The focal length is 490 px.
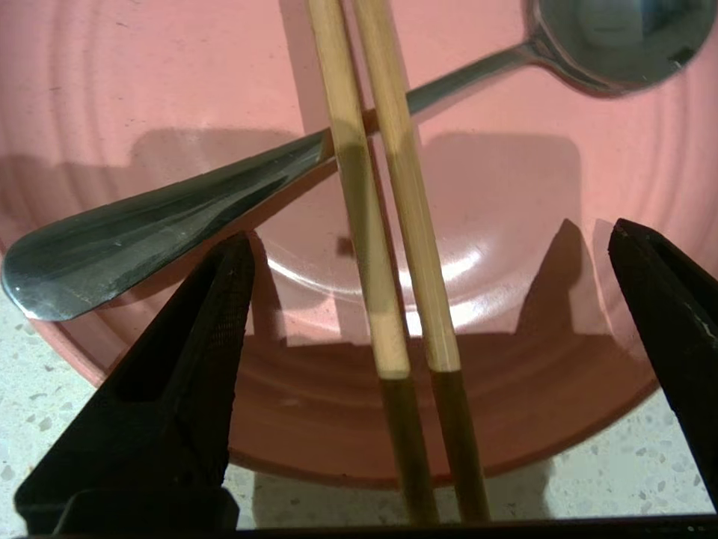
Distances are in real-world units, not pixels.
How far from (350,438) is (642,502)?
0.095m

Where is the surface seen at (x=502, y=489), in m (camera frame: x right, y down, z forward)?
(0.041, 0.063, 0.135)

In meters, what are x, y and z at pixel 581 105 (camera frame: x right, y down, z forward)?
(0.069, -0.051, 0.146)

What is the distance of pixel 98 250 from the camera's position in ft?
0.341

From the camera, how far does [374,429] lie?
12.0 cm

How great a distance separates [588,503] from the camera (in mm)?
138

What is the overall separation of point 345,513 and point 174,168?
0.335 feet

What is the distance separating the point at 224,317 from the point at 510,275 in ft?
0.296

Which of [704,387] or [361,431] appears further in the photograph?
[361,431]

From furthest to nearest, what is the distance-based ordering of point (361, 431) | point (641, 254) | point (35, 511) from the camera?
point (361, 431) > point (641, 254) > point (35, 511)

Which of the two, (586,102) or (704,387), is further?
(586,102)

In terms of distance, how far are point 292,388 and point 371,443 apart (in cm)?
2.4

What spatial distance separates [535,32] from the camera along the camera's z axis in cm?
14.2

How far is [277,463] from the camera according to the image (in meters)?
0.108

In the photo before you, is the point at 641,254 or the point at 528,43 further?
the point at 528,43

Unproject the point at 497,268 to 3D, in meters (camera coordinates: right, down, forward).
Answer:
(0.041, 0.000, 0.140)

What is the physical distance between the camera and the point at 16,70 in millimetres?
119

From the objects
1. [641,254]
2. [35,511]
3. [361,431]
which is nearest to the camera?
[35,511]

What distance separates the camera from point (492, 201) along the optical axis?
0.465ft

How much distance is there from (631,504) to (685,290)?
0.100m

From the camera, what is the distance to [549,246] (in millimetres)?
142

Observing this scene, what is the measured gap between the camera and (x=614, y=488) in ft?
0.456

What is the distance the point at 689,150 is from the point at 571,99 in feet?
0.125
